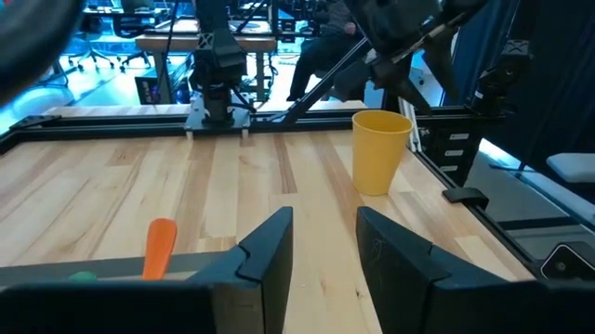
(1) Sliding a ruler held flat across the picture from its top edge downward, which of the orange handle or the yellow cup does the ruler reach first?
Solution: the yellow cup
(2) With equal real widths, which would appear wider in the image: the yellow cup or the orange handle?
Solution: the orange handle
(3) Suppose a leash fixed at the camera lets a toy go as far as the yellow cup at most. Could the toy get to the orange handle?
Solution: yes
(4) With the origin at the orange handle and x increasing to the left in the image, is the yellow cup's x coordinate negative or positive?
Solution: negative
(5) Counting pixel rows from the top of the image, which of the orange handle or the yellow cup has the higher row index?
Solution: the orange handle
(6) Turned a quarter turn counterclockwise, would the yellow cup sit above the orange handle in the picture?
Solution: yes
